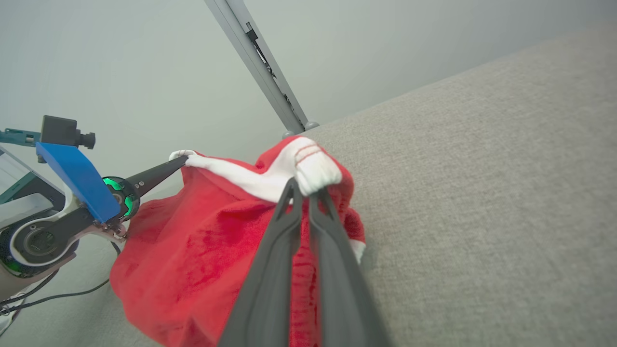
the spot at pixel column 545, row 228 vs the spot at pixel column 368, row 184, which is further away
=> The spot at pixel column 368, row 184.
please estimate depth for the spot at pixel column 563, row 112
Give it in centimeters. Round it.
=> 15 cm.
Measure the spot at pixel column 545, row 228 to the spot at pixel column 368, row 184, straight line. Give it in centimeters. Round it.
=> 10 cm.
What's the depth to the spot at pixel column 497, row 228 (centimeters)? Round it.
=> 11 cm.
